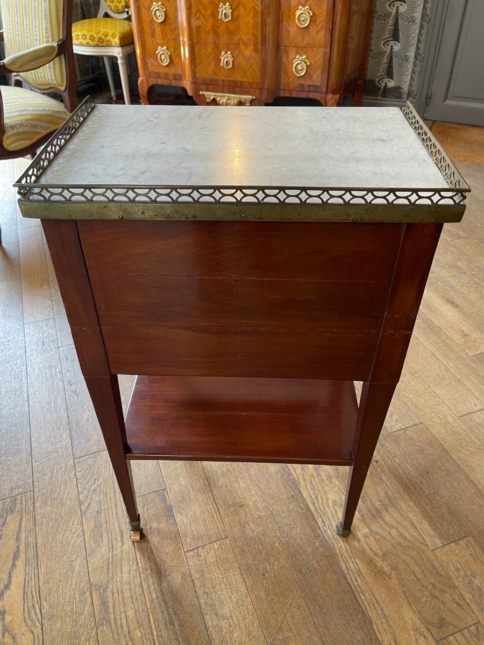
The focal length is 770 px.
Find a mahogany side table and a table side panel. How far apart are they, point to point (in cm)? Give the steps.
Mahogany side table: at (244, 273), depth ≈ 89.7 cm
Table side panel: at (242, 296), depth ≈ 91.9 cm
Offset in the image plane ≈ 2.7 cm
Depth offset = 91.9 − 89.7 = 2.2 cm
Distance = √(offset in the image plane² + depth offset²) = √(2.7² + 2.2²) = 3.5 cm
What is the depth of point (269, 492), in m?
1.310
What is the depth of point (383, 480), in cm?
133.1
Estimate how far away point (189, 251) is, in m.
0.880
